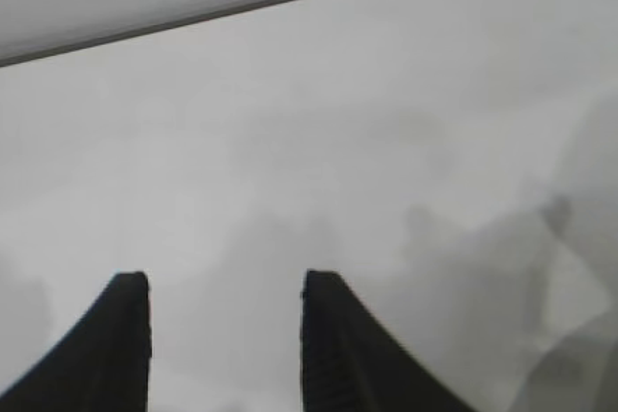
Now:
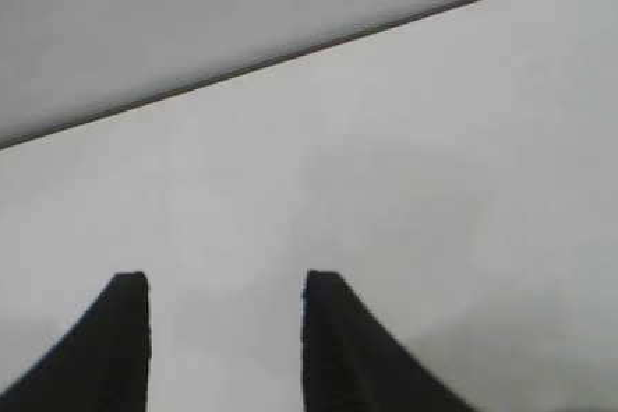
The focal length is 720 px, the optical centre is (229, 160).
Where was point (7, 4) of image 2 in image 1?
out of view
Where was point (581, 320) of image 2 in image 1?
[594, 313]
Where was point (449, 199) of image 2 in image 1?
[461, 170]
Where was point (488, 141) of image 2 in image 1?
[507, 109]
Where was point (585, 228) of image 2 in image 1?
[604, 212]
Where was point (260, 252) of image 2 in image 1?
[249, 216]
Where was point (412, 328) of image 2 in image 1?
[413, 313]
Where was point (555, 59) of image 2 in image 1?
[582, 24]
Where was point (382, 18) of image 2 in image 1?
out of view
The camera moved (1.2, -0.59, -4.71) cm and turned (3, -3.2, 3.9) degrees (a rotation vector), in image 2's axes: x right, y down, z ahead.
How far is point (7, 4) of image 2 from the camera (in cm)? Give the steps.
In image 1: out of view, so can't triangulate
Depth ≈ 27.6 cm
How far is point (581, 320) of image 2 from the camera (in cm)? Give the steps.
In image 1: (594, 313)
Lens distortion: small
Without the rotation = (594, 313) rotated by (-3, 3.2, -3.9) degrees = (662, 330)
Parallax in x = 662 - 581 = 81 px
Pixels from centre = 662 - 229 = 433 px
Depth = (focal length * move right - pixels from centre * move ahead) / parallax = (720 * 1.2 - 433 * (-4.71)) / 81 = (864 - (-2039.43)) / 81 = 2903.43 / 81 = 35.8 cm
